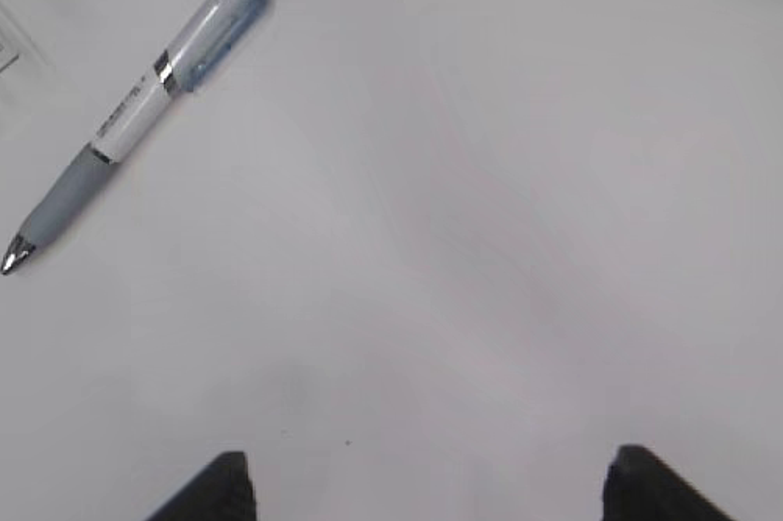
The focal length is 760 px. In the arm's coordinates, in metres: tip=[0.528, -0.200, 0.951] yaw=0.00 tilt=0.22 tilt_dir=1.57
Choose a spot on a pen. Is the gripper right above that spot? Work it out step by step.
Pen: at (237, 0)
Spot straight below the gripper: (418, 291)
Error right in the picture ≈ -0.059 m
Error up in the picture ≈ 0.099 m
Picture right, in the arm's axes = (cos(yaw), sin(yaw)) = (cos(0.00), sin(0.00)) = (1.000, 0.000)
Picture up, in the arm's axes = (-sin(yaw), cos(yaw)) = (0.000, 1.000)
Move = error right * picture right + error up * picture up = -0.059 * (1.000, 0.000) + 0.099 * (0.000, 1.000) = (-0.059, 0.099) m
New position = tip + move = (0.528, -0.200) + (-0.059, 0.099) = (0.469, -0.101) m
Length of the move = sqrt((-0.059)^2 + 0.099^2) = 0.115 m
Lined up (within 0.02 m)? 0.115 >= 0.02, so no
